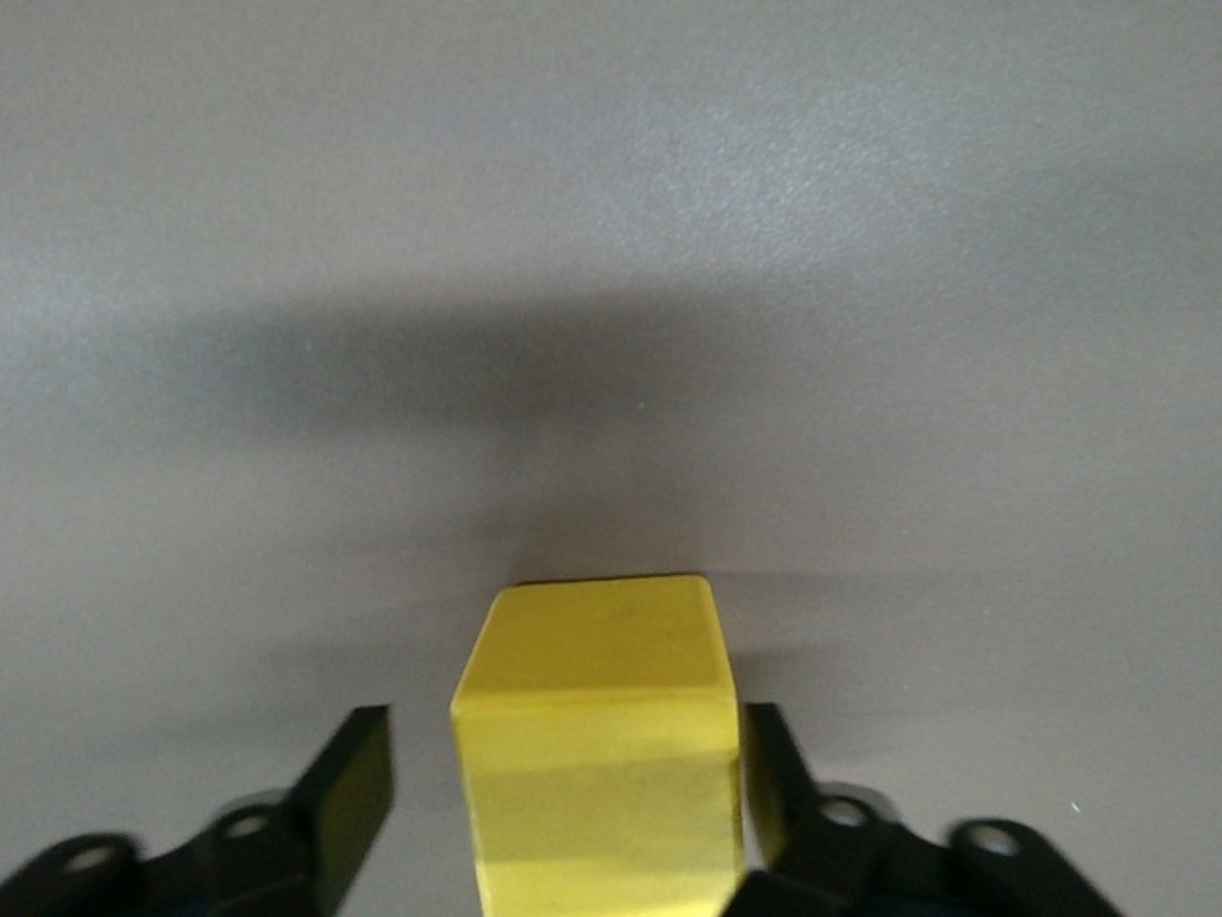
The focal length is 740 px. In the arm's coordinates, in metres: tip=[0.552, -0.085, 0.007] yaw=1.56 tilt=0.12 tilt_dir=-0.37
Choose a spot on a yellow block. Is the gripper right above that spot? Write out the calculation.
Yellow block: at (600, 755)
Where the gripper would land: (566, 730)
Error right in the picture: about 0.009 m
Error up in the picture: about 0.013 m, ignoring height (the point only appears below the landing spot because of the viewpoint)
Picture right, in the arm's axes = (cos(yaw), sin(yaw)) = (cos(1.56), sin(1.56)) = (0.011, 1.000)
Picture up, in the arm's axes = (-sin(yaw), cos(yaw)) = (-1.000, 0.011)
Move = error right * picture right + error up * picture up = 0.009 * (0.011, 1.000) + 0.013 * (-1.000, 0.011) = (-0.013, 0.009) m
Goal = tip + move = (0.552, -0.085) + (-0.013, 0.009) = (0.539, -0.076) m
Distance to move = sqrt((-0.013)^2 + 0.009^2) = 0.016 m
Lined up (within 0.02 m)? 0.016 < 0.02, so yes
